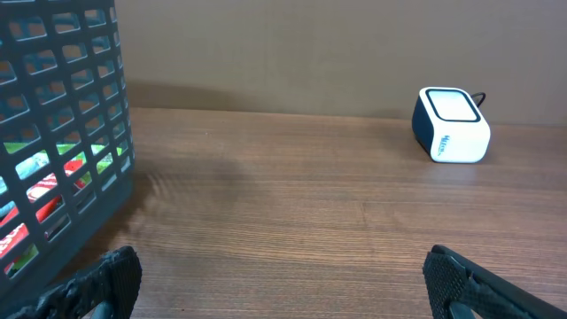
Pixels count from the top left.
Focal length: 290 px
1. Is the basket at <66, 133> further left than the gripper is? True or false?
True.
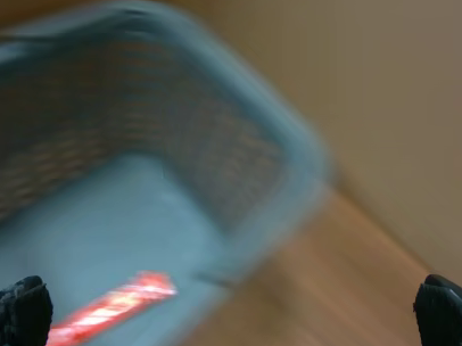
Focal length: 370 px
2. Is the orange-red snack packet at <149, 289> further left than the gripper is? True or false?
True.
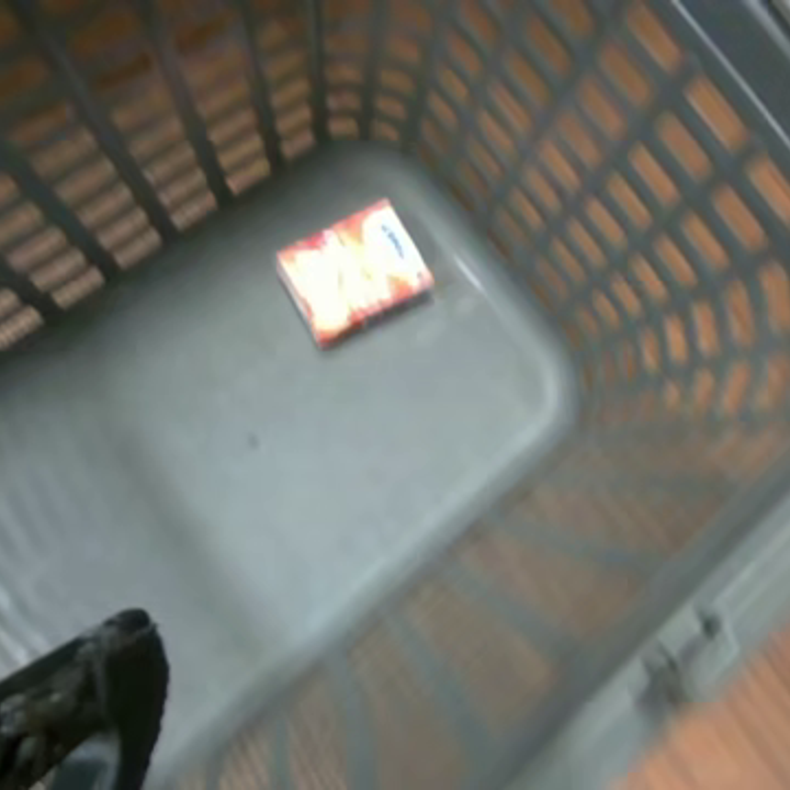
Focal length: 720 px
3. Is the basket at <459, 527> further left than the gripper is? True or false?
True.
